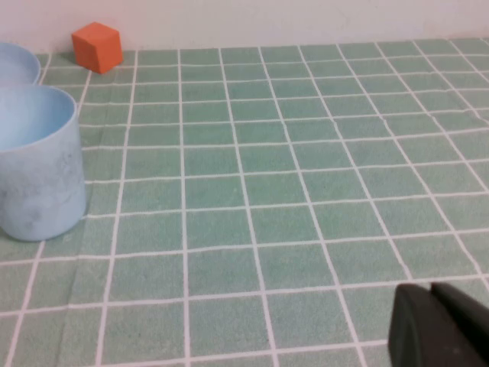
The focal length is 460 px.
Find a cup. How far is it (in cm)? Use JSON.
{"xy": [43, 202], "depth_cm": 30.9}
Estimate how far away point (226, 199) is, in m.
0.37
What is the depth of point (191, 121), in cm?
45.7
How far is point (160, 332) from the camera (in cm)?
27.7
